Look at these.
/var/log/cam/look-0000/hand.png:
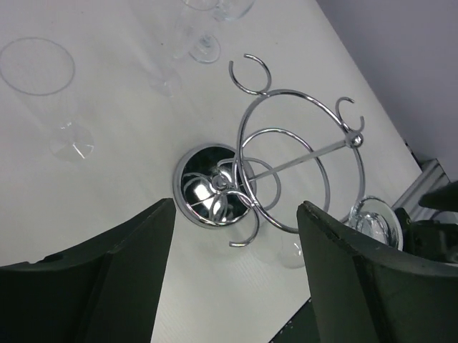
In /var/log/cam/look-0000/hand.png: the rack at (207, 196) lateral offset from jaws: left by 4.3 cm
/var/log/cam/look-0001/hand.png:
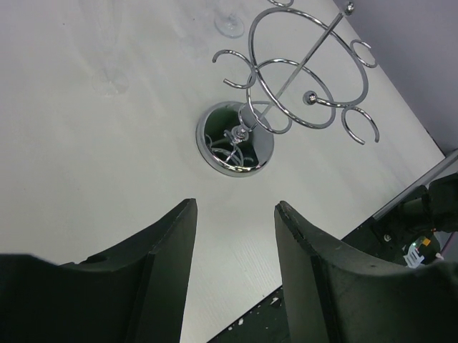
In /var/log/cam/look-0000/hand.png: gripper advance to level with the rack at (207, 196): 18.3 cm
